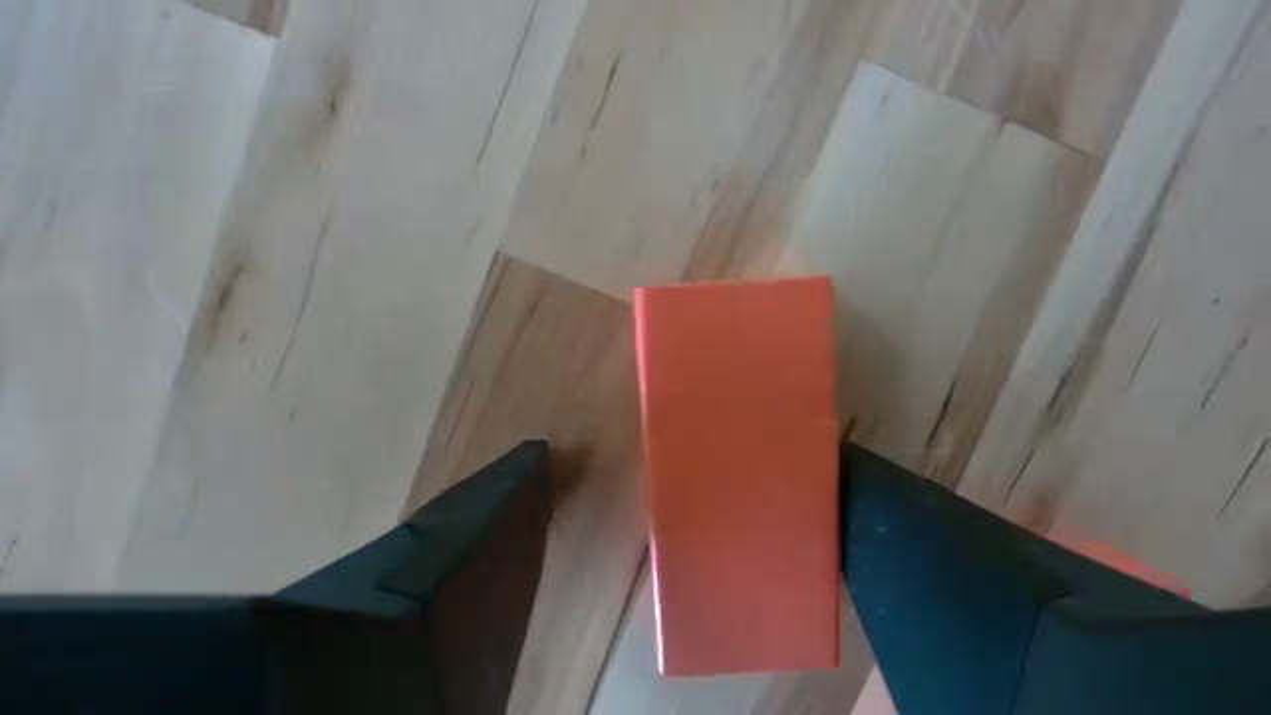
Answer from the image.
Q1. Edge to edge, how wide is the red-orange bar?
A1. 2.8 centimetres

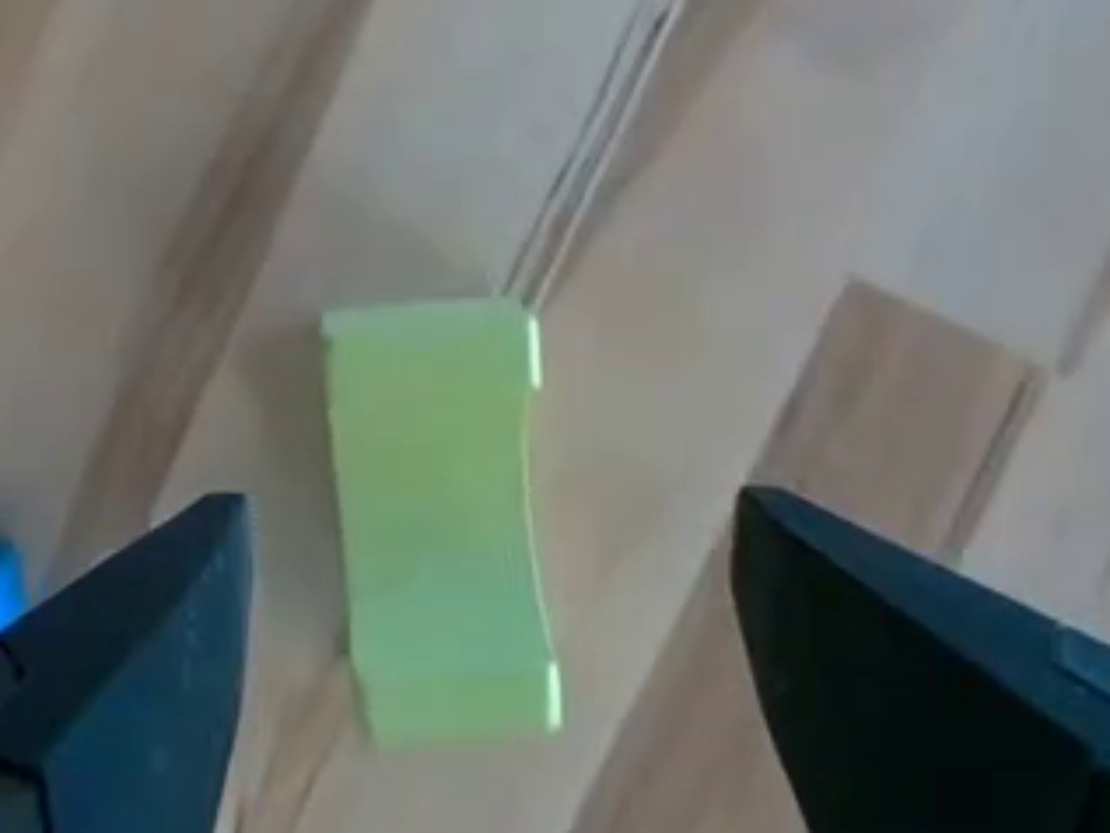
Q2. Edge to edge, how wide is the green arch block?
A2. 2.7 centimetres

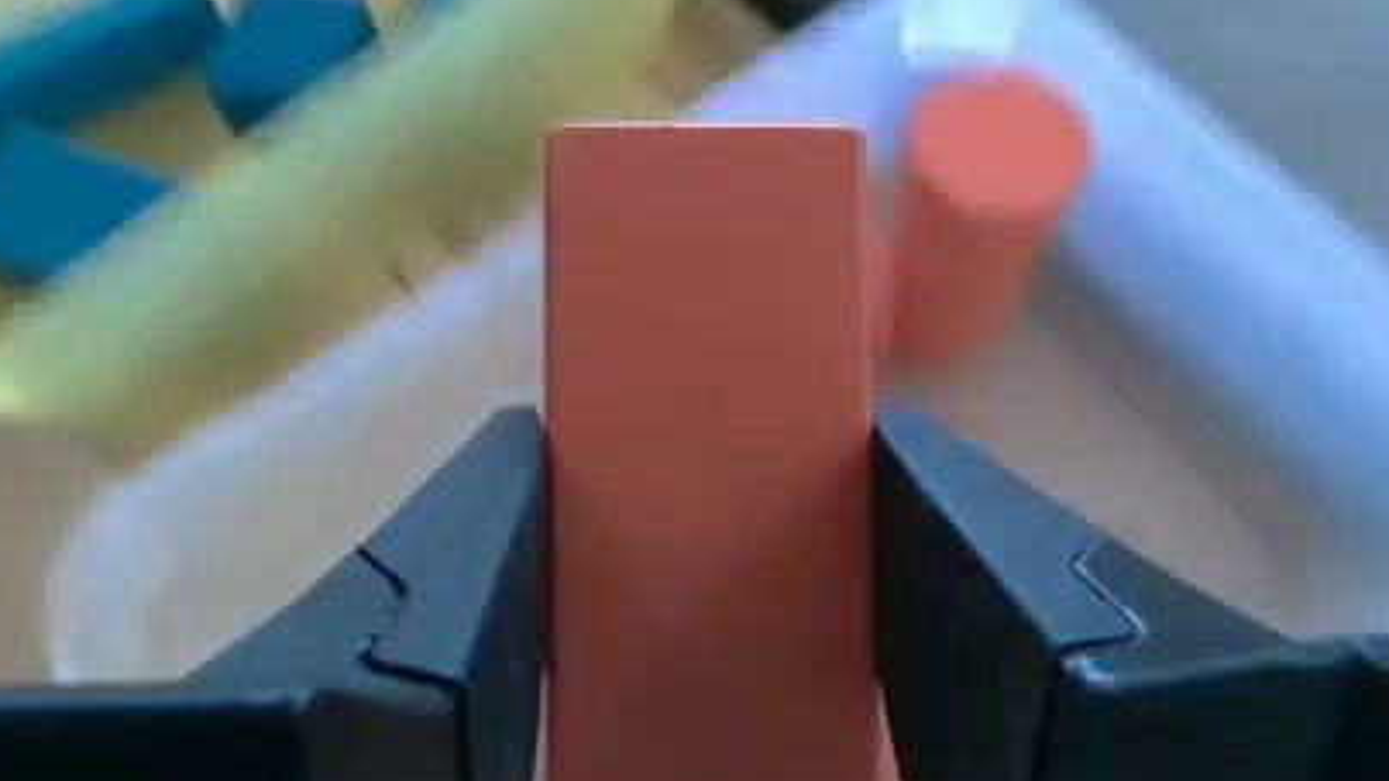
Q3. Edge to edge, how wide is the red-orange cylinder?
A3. 2.6 centimetres

